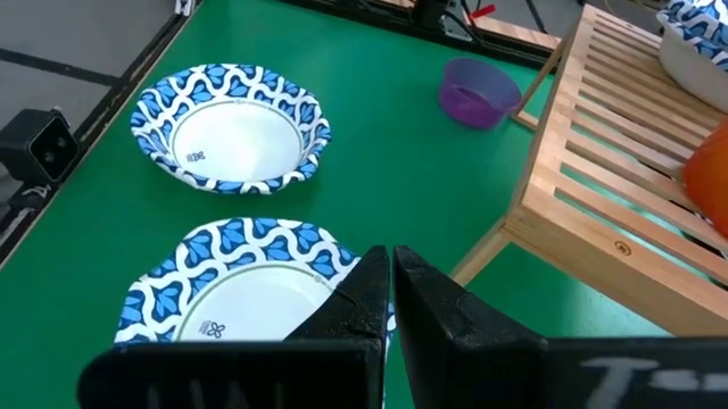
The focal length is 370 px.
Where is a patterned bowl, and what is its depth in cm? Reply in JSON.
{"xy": [231, 130], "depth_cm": 40.0}
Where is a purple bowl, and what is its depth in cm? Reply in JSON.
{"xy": [469, 74], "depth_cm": 56.2}
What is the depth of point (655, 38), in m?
0.43
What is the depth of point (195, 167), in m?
0.36
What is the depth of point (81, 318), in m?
0.26
